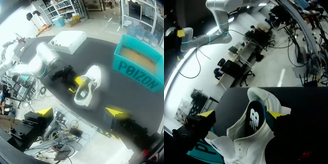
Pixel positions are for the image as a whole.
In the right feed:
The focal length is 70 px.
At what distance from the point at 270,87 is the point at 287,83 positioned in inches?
40.28

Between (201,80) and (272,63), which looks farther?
(201,80)

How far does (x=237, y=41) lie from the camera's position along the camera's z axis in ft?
11.55

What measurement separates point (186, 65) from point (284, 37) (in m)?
4.20

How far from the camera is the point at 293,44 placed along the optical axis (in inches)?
58.75

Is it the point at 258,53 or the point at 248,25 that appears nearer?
the point at 258,53

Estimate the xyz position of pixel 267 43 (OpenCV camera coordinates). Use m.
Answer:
(0.956, -1.652, 2.700)

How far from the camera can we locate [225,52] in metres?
3.17

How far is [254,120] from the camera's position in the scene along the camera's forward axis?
149 mm

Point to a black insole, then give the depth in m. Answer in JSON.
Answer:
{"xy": [253, 118], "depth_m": 0.152}

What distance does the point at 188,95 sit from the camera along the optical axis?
7.356 ft

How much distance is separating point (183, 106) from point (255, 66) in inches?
127.02

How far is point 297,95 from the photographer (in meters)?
0.17

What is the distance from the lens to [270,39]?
3.12 m

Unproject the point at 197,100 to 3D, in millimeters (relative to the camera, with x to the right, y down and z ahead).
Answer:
(-1714, 648, 2094)

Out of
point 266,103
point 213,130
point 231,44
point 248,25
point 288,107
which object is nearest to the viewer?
point 266,103

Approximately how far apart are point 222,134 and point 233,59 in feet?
10.33

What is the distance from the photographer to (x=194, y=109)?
200.1cm
